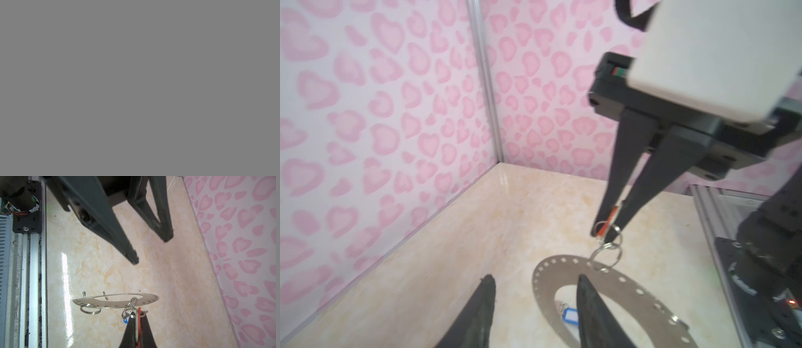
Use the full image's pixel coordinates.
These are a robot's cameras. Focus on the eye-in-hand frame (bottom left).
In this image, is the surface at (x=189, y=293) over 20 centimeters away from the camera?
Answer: Yes
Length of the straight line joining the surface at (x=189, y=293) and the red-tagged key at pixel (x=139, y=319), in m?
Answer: Around 0.434 meters
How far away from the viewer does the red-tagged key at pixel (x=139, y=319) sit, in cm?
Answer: Around 8.1 centimeters
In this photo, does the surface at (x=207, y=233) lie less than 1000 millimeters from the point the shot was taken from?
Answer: Yes
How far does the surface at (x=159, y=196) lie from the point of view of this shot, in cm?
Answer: Around 8.2 centimeters
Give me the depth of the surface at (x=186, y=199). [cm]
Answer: Around 57.9 centimeters
